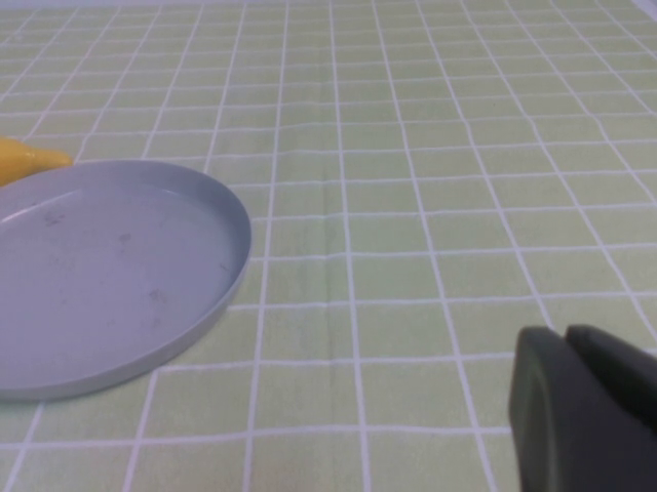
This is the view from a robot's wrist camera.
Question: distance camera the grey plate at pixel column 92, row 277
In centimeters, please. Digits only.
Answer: 36.7

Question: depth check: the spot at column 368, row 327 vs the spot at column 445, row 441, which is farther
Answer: spot at column 368, row 327

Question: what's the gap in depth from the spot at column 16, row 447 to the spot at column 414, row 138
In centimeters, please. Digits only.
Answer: 22.3

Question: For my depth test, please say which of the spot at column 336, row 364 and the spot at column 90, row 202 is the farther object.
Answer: spot at column 90, row 202

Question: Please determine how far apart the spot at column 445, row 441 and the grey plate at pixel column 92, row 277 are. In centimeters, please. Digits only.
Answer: 22.1

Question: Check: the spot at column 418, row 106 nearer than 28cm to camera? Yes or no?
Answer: no

